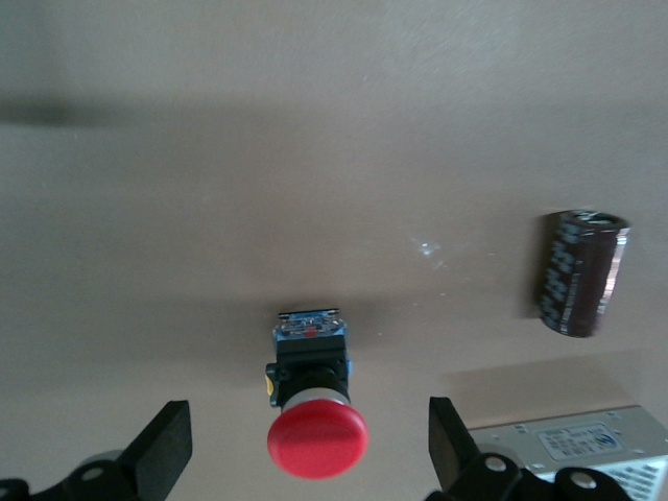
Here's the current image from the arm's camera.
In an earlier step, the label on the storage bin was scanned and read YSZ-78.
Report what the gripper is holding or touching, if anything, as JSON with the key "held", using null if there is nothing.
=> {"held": null}
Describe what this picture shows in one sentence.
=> A wrist camera looks down at a plain greyish surface with a red mushroom-head push button, a dark cylindrical component resembling a capacitor, and part of a silver metal box with a label, with black gripper fingers at the lower edge.
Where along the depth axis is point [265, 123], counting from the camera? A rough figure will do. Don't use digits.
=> eighteen centimetres
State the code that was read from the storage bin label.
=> YSZ-78
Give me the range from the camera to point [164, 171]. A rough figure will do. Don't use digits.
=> eighteen centimetres
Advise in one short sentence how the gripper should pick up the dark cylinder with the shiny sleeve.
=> Close the fingers gently across its curved sides, keeping clear of its ends.
